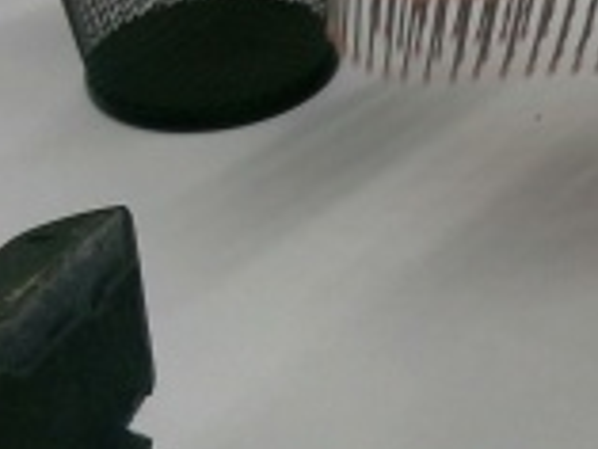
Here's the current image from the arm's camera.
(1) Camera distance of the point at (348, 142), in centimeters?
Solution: about 24.8 centimeters
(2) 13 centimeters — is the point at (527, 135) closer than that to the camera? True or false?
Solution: false
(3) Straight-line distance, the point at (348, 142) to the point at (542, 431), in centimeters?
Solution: about 11.5 centimeters
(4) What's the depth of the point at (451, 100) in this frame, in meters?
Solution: about 0.258 meters
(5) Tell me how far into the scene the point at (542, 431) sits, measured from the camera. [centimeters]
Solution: about 16.0 centimeters
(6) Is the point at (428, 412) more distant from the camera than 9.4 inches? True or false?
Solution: false
